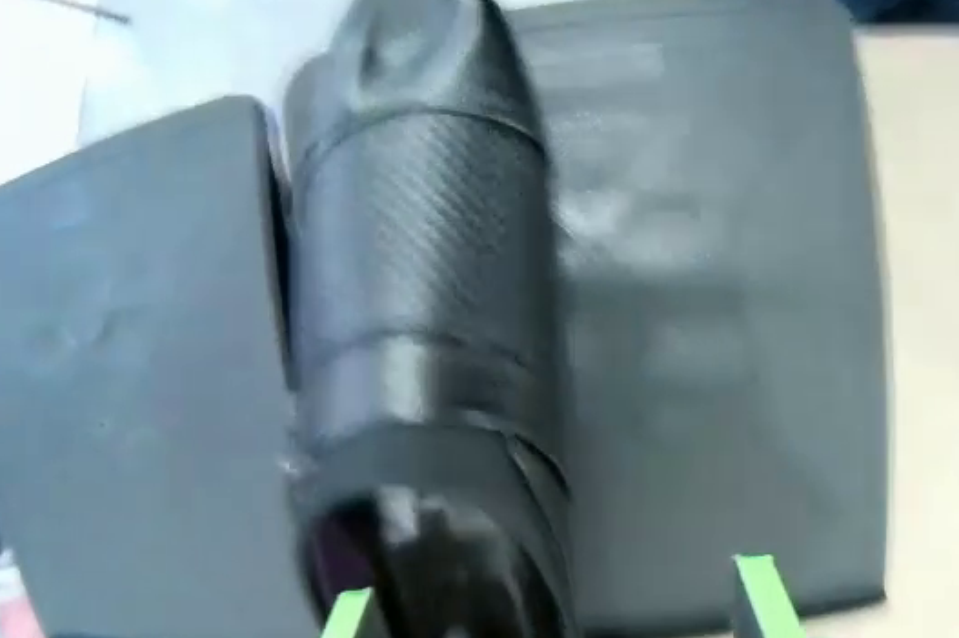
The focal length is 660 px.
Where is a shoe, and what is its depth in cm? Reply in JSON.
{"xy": [426, 288], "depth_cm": 15.5}
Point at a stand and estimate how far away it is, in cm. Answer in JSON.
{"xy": [726, 306], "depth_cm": 22.0}
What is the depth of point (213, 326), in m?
0.232
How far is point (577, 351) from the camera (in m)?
0.228
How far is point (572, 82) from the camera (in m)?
0.204
